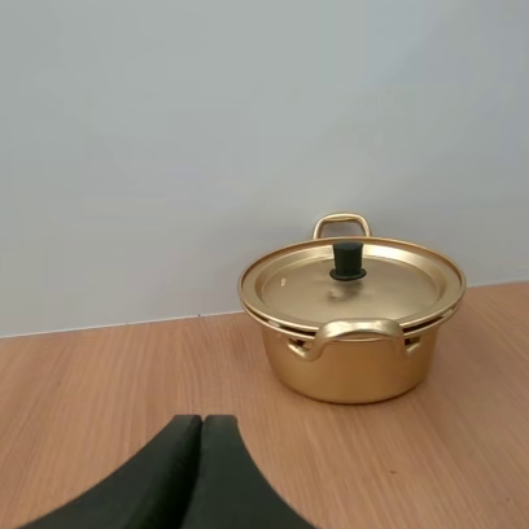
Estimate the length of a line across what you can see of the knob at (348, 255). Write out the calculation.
Actual size ~ 2.9 cm
Edge pixels: (348, 241), (348, 280)
Size in the image = 280 - 241 = 39 px
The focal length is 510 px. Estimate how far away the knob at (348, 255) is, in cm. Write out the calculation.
Depth = focal length * actual size / size in the image = 510 * 2.9 / 39 = 37.9 cm
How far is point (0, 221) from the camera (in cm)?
45.1
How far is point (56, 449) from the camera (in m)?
0.350
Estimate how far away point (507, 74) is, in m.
0.432
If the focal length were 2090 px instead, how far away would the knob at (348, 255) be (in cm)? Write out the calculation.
Depth = focal length * actual size / size in the image = 2090 * 2.9 / 39 = 155.4 cm
